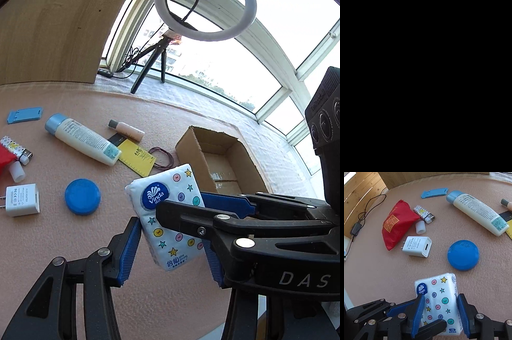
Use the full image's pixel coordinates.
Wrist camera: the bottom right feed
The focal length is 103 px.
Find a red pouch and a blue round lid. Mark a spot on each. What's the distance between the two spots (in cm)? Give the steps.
Red pouch: pixel (397, 224), depth: about 18.6 cm
Blue round lid: pixel (463, 255), depth: about 15.0 cm
Offset across the image: about 14.5 cm
Depth offset = 18.6 - 15.0 = 3.6 cm
Total distance = sqrt(offset across the image^2 + depth offset^2) = sqrt(14.5^2 + 3.6^2) = 14.9 cm
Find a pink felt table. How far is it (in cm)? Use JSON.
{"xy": [498, 287], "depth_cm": 13.3}
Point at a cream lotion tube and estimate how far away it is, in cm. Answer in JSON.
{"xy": [478, 212], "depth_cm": 14.8}
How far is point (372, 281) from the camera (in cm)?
22.9
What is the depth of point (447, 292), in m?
0.11
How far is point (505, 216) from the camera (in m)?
0.15
